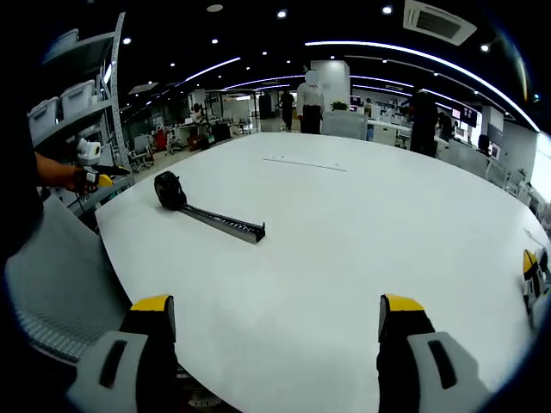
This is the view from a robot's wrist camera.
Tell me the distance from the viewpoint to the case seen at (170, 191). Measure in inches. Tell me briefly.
I'd estimate 14.1 inches.
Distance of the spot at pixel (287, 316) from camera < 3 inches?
no
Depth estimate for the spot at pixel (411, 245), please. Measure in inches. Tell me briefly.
Roughly 9.6 inches.
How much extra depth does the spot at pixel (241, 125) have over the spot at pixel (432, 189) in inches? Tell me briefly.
Around 185.2 inches, I think.
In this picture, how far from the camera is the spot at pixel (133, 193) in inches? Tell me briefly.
Roughly 19.8 inches from the viewpoint.
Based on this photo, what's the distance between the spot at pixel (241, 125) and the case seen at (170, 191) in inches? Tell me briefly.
217.9 inches or so.
